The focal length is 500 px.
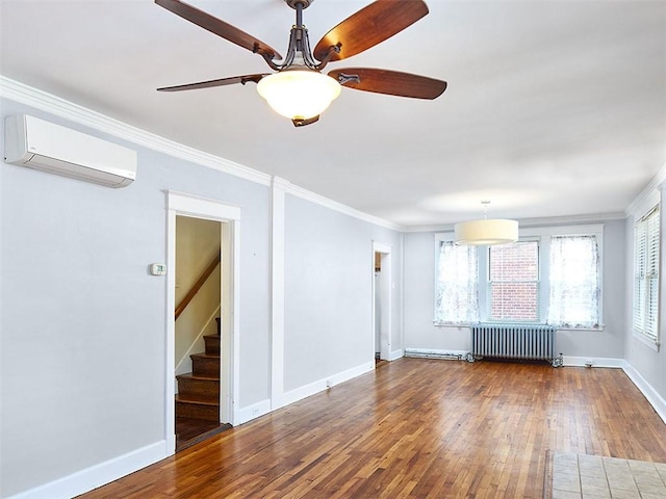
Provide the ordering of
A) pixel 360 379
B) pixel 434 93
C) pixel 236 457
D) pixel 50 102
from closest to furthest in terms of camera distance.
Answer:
pixel 434 93 → pixel 50 102 → pixel 236 457 → pixel 360 379

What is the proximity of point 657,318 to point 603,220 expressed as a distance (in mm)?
3095

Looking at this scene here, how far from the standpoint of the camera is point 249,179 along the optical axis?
16.8 ft

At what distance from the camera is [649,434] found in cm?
462

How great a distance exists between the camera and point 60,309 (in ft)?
10.5

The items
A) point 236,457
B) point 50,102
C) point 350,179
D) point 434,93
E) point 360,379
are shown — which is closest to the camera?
point 434,93

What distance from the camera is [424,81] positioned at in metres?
1.90

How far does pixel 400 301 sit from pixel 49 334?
7235mm

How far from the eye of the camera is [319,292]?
6516 mm

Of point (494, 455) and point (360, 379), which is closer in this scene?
point (494, 455)

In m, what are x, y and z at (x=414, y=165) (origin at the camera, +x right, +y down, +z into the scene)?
(0.80, -0.82, 4.87)

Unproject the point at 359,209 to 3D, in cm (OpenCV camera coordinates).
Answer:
(40, -61, 757)

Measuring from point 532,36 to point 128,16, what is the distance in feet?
5.95

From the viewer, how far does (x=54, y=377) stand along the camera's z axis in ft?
10.4

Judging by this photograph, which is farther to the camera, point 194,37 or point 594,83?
point 594,83

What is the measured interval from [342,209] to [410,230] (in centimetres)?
299

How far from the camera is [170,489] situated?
3.38 meters

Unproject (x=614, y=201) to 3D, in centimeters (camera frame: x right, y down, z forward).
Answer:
(391, -67, 691)

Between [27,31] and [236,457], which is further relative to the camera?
[236,457]

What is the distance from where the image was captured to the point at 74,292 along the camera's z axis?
10.8ft

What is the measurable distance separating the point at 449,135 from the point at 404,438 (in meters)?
2.68

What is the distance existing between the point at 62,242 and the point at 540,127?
3424mm

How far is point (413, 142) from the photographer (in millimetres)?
4090
